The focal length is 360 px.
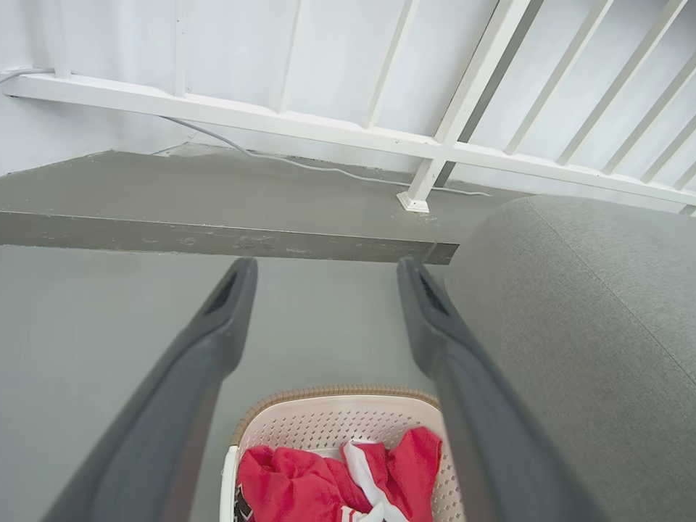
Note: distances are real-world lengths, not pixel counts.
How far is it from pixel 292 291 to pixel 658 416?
1.729ft

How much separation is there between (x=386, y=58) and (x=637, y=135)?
74.7cm

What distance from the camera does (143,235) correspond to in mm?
601

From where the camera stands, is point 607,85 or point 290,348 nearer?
point 290,348

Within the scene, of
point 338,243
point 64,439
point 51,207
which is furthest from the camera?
point 338,243

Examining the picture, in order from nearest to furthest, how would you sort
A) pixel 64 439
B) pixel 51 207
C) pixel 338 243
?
1. pixel 64 439
2. pixel 51 207
3. pixel 338 243

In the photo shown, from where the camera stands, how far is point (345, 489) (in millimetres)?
417

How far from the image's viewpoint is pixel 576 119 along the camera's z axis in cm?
99.3

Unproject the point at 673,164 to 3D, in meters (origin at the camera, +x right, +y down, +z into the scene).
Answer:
(0.973, -0.289, 1.092)

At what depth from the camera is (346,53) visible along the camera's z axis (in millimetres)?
830

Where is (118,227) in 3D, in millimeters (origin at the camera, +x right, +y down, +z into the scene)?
(-401, -59, 575)

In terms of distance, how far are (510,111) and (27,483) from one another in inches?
48.25

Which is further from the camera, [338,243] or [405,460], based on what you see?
[338,243]

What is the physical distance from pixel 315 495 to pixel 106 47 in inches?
30.93

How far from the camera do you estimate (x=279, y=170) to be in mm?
845

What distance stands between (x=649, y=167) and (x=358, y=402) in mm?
1184

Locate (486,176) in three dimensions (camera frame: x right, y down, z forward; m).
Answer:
(0.428, -0.264, 1.131)

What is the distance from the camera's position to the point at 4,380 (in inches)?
15.93

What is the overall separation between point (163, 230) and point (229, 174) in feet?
0.74

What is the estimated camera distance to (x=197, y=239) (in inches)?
25.19

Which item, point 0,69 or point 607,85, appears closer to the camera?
point 0,69

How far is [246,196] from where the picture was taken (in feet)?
2.39

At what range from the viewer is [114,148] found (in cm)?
70.4
